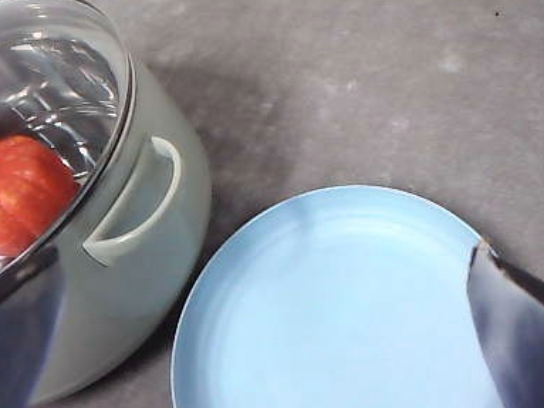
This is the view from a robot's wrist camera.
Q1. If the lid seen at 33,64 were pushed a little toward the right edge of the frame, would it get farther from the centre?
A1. no

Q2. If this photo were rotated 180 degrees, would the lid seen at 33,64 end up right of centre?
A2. yes

